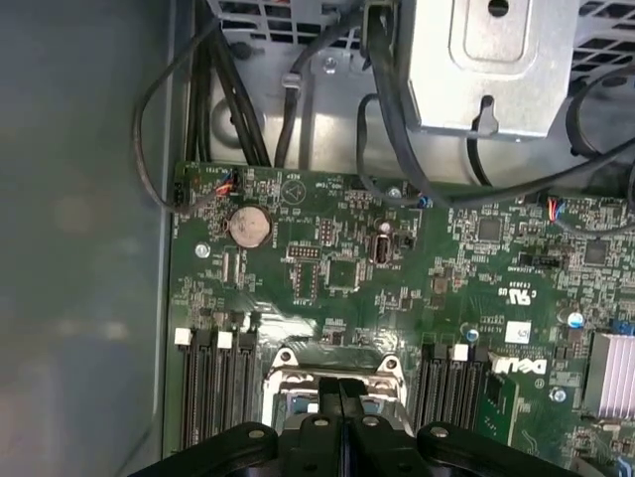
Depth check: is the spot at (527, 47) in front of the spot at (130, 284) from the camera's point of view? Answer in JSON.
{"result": true}

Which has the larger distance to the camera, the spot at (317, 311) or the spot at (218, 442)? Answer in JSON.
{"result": "spot at (317, 311)"}

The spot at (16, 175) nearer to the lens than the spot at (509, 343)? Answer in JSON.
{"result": true}

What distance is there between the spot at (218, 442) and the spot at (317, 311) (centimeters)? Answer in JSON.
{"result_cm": 11.2}

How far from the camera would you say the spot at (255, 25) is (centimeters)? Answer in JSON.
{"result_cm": 18.2}

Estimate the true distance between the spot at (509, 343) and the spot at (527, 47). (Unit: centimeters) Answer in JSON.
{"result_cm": 15.3}

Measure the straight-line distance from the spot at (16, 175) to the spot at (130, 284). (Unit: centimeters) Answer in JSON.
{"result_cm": 7.9}

